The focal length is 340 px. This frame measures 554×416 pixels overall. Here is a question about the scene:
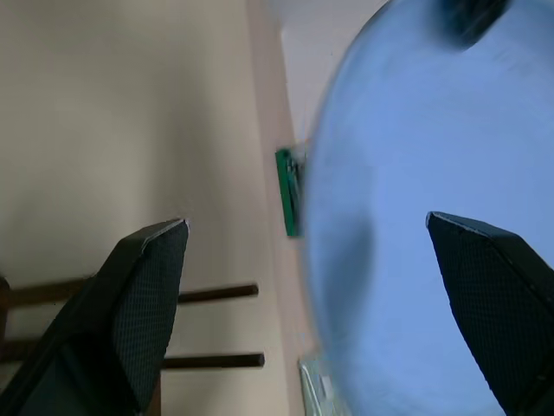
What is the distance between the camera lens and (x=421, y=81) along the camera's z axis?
126 mm

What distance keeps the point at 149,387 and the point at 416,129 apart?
0.120m

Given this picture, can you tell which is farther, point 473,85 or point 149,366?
point 473,85

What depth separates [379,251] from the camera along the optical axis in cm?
11.9

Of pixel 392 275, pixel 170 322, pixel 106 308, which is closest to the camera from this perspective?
pixel 106 308

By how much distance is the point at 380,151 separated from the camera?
0.122m

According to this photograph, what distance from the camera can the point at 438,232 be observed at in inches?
3.79

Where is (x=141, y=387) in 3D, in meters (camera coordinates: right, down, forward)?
(-0.026, 0.036, 0.067)

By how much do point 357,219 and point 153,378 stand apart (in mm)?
75

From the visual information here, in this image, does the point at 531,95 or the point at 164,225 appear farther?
the point at 531,95

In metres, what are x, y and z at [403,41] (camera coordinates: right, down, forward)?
(0.046, -0.059, 0.119)

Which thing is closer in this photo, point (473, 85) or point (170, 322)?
point (170, 322)

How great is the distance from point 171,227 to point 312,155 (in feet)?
0.141

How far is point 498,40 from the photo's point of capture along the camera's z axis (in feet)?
0.445

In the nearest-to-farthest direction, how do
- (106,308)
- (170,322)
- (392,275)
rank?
(106,308) < (170,322) < (392,275)

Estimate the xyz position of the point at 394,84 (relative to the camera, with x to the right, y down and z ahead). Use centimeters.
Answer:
(4.4, -4.4, 12.2)

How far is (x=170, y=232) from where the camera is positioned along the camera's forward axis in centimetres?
8.7

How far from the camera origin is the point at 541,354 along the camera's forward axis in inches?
2.47

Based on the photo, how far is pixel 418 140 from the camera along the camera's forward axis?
0.427 feet

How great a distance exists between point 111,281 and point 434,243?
0.278 feet

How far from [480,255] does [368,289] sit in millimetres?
43

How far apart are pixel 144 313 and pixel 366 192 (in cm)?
8.1

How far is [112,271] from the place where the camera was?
0.067 m
